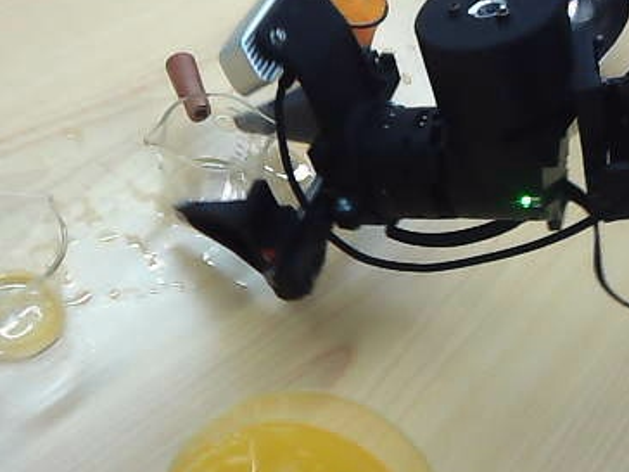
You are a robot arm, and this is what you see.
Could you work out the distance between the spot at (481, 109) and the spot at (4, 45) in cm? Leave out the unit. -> 35.1
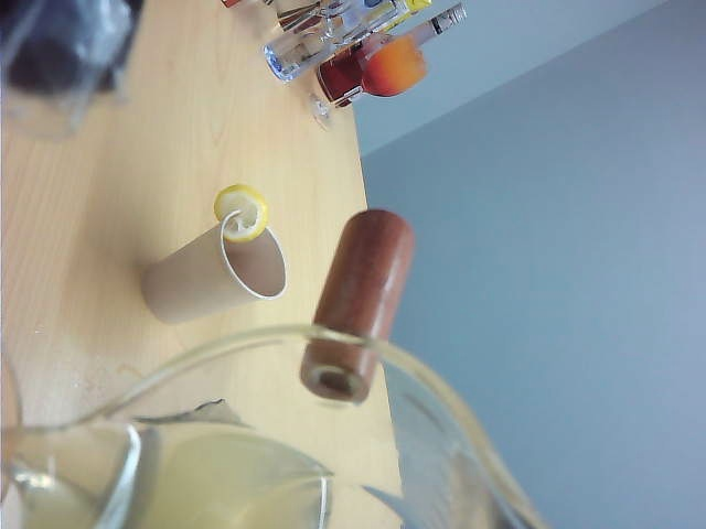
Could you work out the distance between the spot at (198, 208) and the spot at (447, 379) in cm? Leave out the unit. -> 155.6
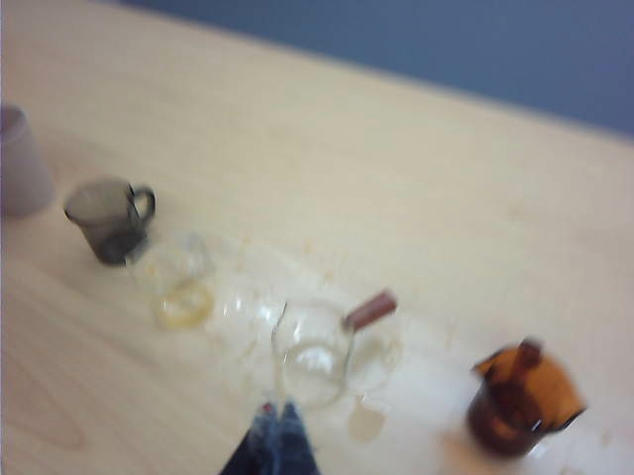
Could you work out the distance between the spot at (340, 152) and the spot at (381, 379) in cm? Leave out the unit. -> 27.8
